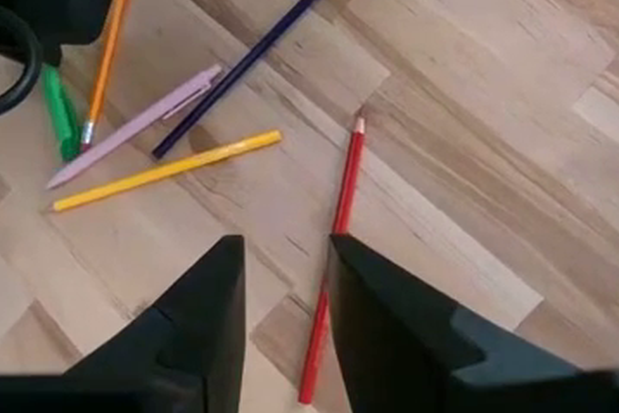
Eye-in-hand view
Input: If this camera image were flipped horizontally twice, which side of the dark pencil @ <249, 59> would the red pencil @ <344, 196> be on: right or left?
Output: right
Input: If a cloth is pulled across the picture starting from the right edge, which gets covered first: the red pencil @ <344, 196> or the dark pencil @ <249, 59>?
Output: the red pencil
